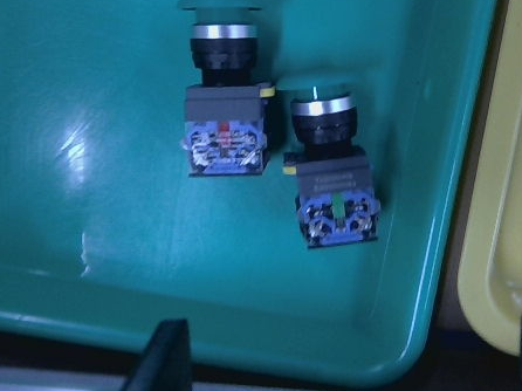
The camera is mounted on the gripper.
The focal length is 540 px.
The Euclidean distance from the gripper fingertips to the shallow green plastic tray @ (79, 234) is 18 cm.
